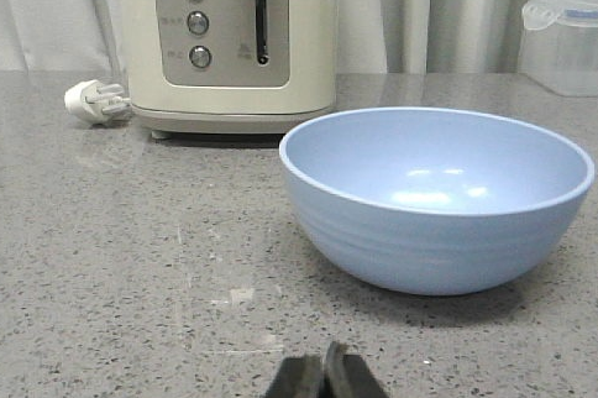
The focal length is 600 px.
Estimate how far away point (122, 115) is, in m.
0.48
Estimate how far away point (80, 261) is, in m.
0.29
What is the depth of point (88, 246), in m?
0.30
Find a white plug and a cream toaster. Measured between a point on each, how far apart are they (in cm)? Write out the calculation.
White plug: at (96, 101), depth ≈ 46.0 cm
Cream toaster: at (230, 55), depth ≈ 39.6 cm
Difference across the image ≈ 11.1 cm
Depth difference = 46.0 − 39.6 = 6.4 cm
Straight-line distance = √(difference across the image² + depth difference²) = √(11.1² + 6.4²) = 12.8 cm
